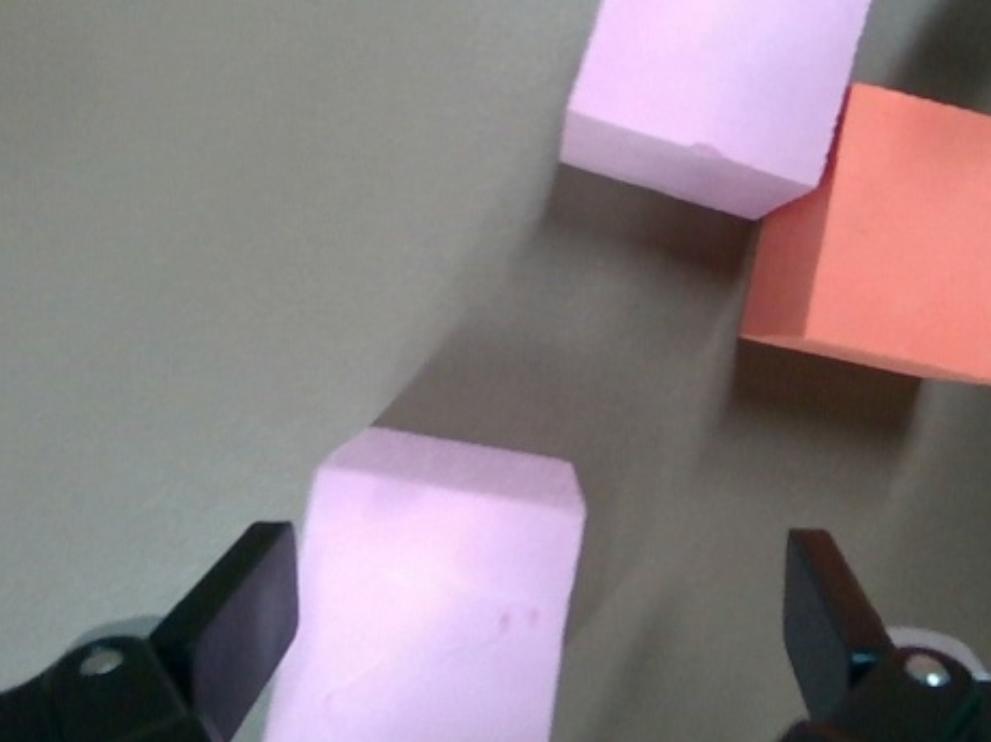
Operator: Which side would I find the red block @ (919, 260) on relative to my fingers, left or right?
A) left
B) right
Robot: B) right
Operator: what in-plane offset gets the end effector aligned with the pink block @ (719, 61) in the wrist cam view
A) 3.9 cm right, 10.5 cm down
B) 3.9 cm left, 10.5 cm up
C) 3.9 cm left, 10.5 cm down
D) 3.9 cm right, 10.5 cm up
Robot: D) 3.9 cm right, 10.5 cm up
Operator: The red block @ (919, 260): how far in front of the fingers, along the direction the hand points?
A) 3.5 cm
B) 7.5 cm
Robot: A) 3.5 cm
Operator: how far in front of the tool tip is the pink block @ (719, 61), along the approach
A) 2.5 cm
B) 3.9 cm
C) 9.8 cm
D) 6.2 cm
Robot: B) 3.9 cm
